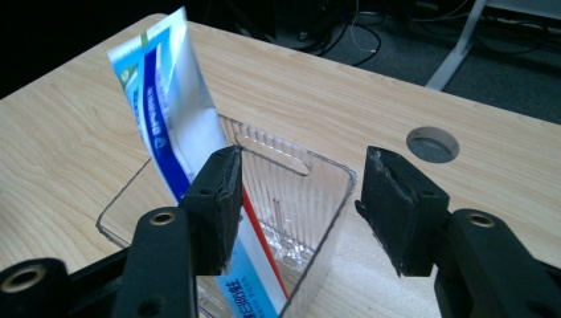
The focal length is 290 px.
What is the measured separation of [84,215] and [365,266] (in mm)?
268

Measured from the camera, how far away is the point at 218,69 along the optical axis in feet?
1.35

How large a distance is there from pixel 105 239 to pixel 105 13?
0.71 m

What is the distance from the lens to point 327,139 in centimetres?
30.7

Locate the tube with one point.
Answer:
[179,126]

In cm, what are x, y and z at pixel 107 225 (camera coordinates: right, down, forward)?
(-9.1, 3.6, 15.2)

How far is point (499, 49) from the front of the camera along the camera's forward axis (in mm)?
1430

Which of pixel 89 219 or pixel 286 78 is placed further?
pixel 286 78

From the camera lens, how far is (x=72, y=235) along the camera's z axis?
26.9cm

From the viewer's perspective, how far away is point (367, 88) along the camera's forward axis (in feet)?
1.16

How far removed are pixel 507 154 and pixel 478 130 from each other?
0.04m

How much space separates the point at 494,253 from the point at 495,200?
0.778 ft

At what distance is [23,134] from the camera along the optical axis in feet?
1.20

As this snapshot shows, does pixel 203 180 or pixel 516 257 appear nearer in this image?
pixel 516 257

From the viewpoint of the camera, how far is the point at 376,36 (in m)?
1.61

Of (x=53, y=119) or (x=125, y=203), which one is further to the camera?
(x=53, y=119)

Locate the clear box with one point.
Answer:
[285, 192]

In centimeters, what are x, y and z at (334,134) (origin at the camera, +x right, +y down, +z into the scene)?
(5.9, -2.6, 31.2)

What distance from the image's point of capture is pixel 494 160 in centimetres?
27.0
